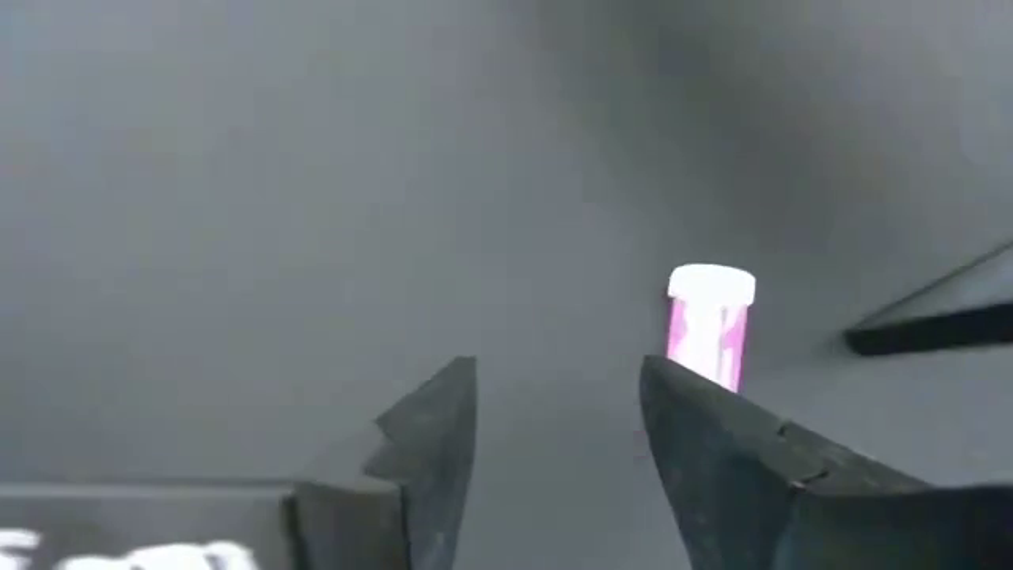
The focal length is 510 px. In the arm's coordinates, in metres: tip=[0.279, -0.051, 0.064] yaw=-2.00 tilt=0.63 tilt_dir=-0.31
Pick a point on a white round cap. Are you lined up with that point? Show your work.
White round cap: at (708, 284)
Where the gripper would land if lowered vertically: (556, 397)
Offset right in the picture ≈ 0.054 m
Offset up in the picture ≈ 0.038 m
Picture right, in the arm's axes = (cos(yaw), sin(yaw)) = (cos(-2.00), sin(-2.00)) = (-0.416, -0.909)
Picture up, in the arm's axes = (-sin(yaw), cos(yaw)) = (0.909, -0.416)
Move = offset right * picture right + offset up * picture up = 0.054 * (-0.416, -0.909) + 0.038 * (0.909, -0.416) = (0.012, -0.065) m
Goal = tip + move = (0.279, -0.051) + (0.012, -0.065) = (0.291, -0.116) m
Length of the move = sqrt(0.012^2 + (-0.065)^2) = 0.066 m
Lined up (within 0.02 m)? 0.066 >= 0.02, so no
